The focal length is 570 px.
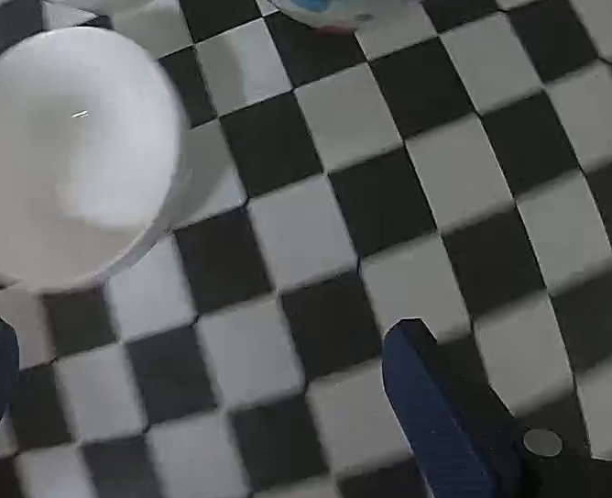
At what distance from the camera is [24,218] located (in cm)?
24.3

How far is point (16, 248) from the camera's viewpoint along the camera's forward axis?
240 mm

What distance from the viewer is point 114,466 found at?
9.74 inches

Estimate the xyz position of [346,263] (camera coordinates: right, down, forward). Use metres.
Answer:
(0.018, 0.007, 0.250)

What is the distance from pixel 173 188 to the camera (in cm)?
23.5

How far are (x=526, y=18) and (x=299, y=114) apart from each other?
0.419 ft

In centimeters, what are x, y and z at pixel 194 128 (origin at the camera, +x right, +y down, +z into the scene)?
(-5.3, -5.7, 26.2)

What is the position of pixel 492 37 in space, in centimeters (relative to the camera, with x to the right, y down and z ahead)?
(9.5, -10.0, 25.5)

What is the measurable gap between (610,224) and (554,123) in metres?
0.054

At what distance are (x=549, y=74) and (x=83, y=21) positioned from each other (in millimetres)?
251

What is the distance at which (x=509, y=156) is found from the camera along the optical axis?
0.247m

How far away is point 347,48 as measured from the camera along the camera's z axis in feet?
0.862

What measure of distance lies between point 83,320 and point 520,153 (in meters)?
0.221

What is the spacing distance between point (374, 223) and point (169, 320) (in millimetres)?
102

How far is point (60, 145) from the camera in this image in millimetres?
249

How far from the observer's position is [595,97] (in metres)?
0.247

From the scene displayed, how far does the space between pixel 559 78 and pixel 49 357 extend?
0.936 ft

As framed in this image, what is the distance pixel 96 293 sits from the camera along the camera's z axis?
25.9 cm
